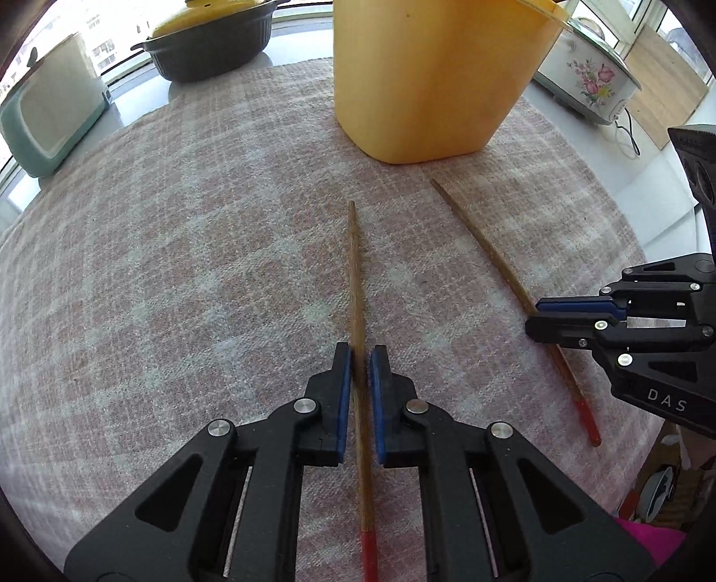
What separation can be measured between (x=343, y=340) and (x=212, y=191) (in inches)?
4.86

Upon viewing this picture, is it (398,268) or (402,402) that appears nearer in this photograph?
(402,402)

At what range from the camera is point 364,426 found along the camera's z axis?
0.112m

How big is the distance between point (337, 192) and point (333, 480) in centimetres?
15.5

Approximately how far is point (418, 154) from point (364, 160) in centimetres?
3.6

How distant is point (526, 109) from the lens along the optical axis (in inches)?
9.58

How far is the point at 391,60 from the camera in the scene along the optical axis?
3.96 inches

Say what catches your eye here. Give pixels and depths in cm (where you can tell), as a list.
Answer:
- checked cloth (201, 268): 13.3 cm
- pale green toaster (49, 120)
- yellow lid (203, 15)
- flowered slow cooker (590, 85)

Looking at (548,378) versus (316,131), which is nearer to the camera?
(548,378)

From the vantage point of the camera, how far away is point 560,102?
298mm

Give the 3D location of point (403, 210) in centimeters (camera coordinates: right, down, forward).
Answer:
(2.7, -4.3, 16.0)

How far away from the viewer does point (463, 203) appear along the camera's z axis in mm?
167

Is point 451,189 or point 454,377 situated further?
point 451,189

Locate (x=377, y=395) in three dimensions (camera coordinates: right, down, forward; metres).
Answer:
(0.006, 0.037, 0.086)

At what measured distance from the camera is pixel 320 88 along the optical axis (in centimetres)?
20.4

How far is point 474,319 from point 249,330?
0.381 ft

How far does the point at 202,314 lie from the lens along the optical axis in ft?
0.407

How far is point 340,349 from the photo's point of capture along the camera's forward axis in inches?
4.37
